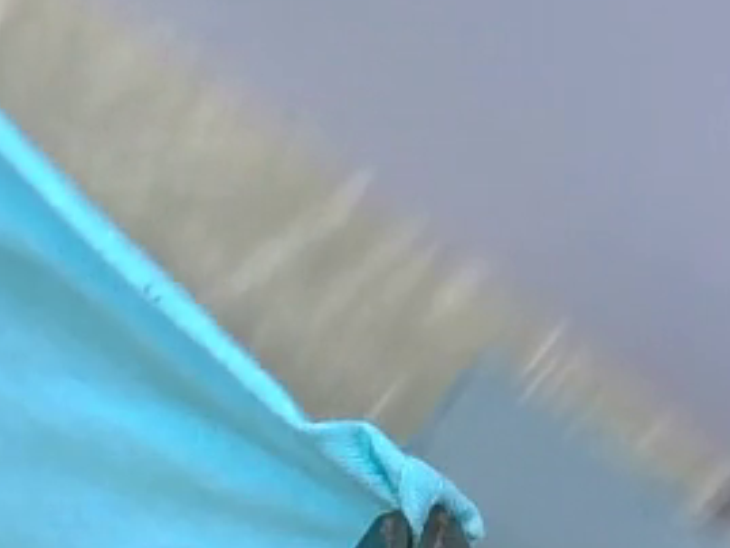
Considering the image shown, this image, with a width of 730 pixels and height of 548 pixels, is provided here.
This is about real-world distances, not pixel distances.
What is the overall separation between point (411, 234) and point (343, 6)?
0.146 meters

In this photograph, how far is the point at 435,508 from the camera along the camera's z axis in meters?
0.143

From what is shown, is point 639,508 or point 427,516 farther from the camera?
point 639,508

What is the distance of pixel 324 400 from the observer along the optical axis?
618mm

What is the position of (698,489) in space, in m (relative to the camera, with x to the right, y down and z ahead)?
(0.195, 0.125, 0.601)

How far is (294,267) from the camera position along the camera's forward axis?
0.646 m

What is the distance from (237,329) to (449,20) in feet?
0.676

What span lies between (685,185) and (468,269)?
158mm

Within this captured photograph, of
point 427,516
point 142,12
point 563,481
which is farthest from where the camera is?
point 142,12

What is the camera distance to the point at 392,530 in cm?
13.3

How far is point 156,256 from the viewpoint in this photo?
61.5 cm

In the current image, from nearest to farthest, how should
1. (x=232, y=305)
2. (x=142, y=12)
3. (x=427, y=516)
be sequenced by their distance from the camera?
(x=427, y=516)
(x=232, y=305)
(x=142, y=12)

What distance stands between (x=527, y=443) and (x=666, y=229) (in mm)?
155

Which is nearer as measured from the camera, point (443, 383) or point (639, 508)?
point (639, 508)

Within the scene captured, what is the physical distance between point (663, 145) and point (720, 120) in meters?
0.038

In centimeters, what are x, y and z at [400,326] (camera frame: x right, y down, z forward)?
(2.2, 3.3, 65.6)

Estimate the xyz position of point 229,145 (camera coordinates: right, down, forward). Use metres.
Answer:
(-0.080, -0.075, 0.664)

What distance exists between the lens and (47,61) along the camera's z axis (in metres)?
0.641

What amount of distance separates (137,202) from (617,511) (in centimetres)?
31.9

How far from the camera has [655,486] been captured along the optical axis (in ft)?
1.897

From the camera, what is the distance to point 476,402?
0.579 metres

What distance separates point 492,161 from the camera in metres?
0.650
